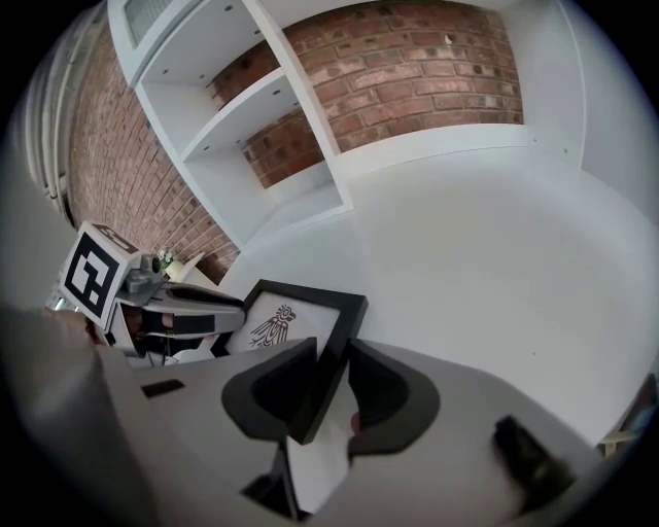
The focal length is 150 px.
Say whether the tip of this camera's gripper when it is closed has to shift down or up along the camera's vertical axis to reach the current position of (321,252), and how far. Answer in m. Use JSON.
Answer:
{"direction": "up", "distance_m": 0.067}

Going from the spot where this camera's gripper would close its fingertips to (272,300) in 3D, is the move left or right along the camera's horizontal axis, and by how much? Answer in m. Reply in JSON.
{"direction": "left", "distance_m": 0.059}

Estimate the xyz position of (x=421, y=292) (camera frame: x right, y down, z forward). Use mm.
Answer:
(75, 25, 119)

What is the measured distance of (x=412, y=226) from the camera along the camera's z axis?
0.18 m

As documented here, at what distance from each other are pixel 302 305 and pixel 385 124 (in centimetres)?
57.0

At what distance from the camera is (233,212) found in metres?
0.33

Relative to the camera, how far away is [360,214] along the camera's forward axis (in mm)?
248

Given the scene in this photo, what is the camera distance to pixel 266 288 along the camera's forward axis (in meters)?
0.18

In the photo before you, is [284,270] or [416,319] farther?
[284,270]

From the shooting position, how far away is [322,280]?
17.6cm

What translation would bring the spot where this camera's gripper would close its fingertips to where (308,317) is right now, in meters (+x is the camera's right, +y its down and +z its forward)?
(-0.015, -0.004, 0.028)

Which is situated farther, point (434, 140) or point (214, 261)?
point (214, 261)

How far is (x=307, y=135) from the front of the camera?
418 millimetres

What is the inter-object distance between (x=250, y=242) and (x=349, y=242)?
0.26 m

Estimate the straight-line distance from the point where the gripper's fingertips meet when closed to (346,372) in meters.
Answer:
0.04

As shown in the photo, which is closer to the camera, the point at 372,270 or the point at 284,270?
the point at 372,270

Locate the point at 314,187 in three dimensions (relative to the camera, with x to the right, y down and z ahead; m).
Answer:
(-0.058, -0.240, 0.464)

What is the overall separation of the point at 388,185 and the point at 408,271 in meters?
0.23

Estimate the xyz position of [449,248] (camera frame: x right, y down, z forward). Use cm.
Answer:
(11.8, -1.5, 13.5)

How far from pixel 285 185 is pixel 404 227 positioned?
42.8cm

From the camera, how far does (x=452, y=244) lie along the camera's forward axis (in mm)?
137

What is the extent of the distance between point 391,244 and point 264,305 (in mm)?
162

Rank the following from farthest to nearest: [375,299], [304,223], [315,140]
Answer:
1. [315,140]
2. [304,223]
3. [375,299]

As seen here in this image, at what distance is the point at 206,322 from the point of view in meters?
0.12

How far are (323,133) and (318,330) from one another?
10.04 inches

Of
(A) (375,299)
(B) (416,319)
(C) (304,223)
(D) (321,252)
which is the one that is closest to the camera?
(B) (416,319)

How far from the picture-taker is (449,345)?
3.28 inches
